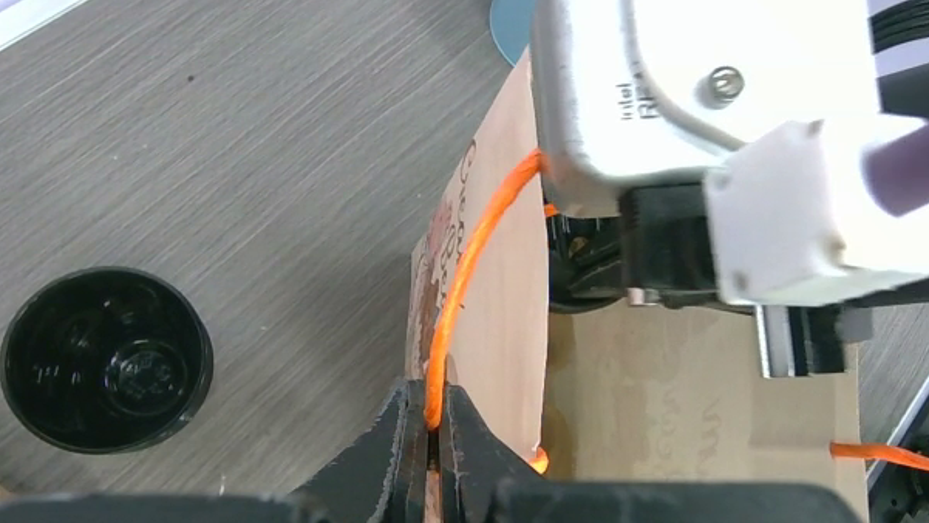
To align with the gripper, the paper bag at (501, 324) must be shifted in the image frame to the left.
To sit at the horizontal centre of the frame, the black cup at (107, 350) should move right.
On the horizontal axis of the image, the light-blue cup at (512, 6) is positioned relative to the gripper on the right.
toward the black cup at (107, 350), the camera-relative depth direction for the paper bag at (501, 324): farther
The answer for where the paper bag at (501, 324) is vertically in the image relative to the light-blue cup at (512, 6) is down.
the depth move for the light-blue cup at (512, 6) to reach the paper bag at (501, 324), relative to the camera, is closer
